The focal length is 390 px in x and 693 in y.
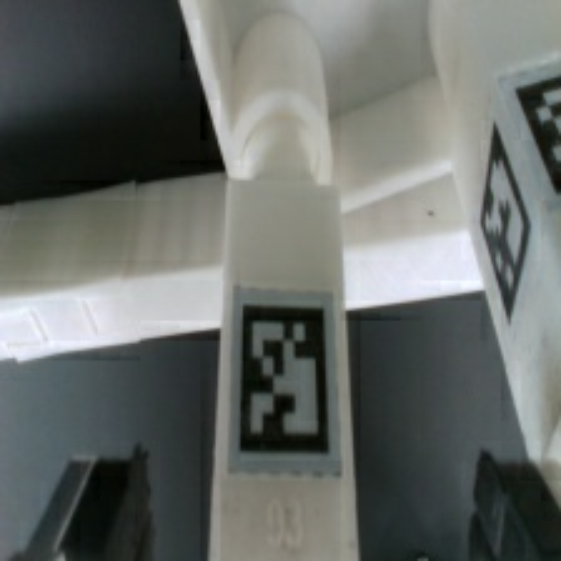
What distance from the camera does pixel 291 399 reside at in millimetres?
88

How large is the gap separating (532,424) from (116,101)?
0.140 m

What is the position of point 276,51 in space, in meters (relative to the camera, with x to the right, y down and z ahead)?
(-0.002, -0.038, 0.120)

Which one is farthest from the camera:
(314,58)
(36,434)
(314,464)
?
(36,434)

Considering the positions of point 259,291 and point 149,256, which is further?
point 149,256

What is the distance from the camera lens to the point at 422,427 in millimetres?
255

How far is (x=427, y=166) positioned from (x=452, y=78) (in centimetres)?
1.7

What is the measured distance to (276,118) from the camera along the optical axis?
113 millimetres

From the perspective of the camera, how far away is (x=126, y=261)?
0.477 ft

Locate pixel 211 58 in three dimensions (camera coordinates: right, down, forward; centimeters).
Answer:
(-2.0, -3.3, 10.8)

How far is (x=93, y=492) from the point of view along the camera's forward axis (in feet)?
0.248

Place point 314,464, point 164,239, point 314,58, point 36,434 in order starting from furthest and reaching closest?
point 36,434
point 164,239
point 314,58
point 314,464

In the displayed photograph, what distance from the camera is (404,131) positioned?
13.8 centimetres

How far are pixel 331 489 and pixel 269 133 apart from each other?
5.8cm

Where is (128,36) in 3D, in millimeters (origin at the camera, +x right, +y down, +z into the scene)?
(-53, -46, 136)

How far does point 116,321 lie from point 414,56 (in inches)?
4.85

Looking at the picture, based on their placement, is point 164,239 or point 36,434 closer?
point 164,239

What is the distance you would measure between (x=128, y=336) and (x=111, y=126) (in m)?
0.046

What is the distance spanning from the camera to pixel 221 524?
0.080 meters

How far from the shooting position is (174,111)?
0.488ft

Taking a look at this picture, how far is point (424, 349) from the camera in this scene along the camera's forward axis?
8.66 inches
